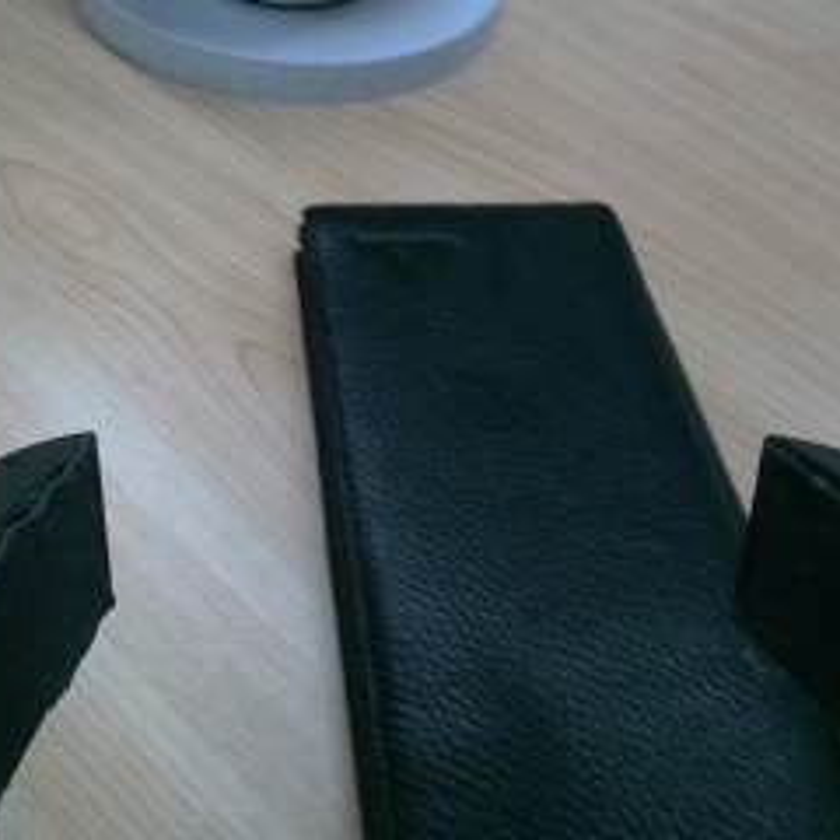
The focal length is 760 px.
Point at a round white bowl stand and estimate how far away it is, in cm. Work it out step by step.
Location: (292, 36)
Opposite edges: (113, 52), (477, 52)
Apparent size = 477 − 113 = 364 px
Actual size ≈ 12.8 cm
Depth = focal length × actual size ÷ apparent size = 760 × 12.8 ÷ 364 = 26.7 cm
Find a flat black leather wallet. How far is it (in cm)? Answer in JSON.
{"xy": [544, 526], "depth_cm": 16.3}
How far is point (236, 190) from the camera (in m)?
0.229
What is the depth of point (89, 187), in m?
0.223
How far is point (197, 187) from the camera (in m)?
0.228
